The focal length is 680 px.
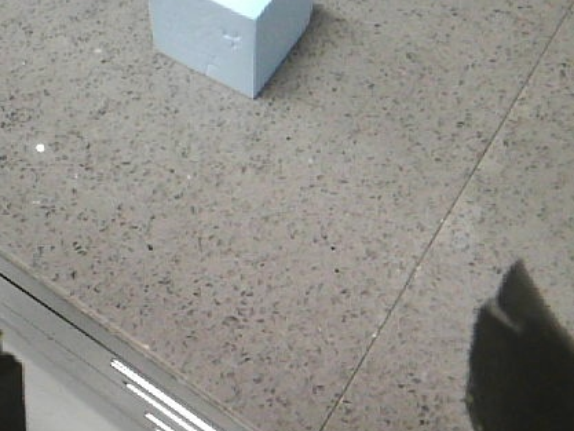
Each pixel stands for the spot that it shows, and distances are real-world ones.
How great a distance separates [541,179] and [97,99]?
0.709ft

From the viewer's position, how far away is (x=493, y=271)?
0.307m

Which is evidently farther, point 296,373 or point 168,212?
point 168,212

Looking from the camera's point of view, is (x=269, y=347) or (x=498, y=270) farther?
(x=498, y=270)

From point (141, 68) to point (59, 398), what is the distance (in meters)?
0.914

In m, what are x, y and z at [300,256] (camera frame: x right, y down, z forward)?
(0.006, 0.018, 0.302)

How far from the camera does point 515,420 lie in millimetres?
104

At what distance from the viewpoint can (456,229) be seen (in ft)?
1.031

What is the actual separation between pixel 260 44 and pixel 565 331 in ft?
0.564

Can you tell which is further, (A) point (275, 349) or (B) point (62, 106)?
(B) point (62, 106)

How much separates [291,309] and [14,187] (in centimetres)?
13.9

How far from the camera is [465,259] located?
30.8 cm

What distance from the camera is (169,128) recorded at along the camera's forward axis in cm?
32.6

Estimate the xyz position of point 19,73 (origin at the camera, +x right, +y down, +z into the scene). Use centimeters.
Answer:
(-13.6, -7.2, 33.2)

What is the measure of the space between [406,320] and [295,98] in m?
0.121

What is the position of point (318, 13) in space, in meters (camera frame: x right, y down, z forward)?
(0.017, -0.109, 0.364)

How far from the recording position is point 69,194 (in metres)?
0.306

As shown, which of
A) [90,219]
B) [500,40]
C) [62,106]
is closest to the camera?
[90,219]

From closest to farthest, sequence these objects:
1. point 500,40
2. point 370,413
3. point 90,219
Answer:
point 370,413, point 90,219, point 500,40

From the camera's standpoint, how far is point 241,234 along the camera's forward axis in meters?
0.304

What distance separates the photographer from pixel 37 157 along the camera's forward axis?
0.313 meters

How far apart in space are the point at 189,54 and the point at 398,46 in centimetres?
11.0

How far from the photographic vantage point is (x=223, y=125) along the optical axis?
329 mm
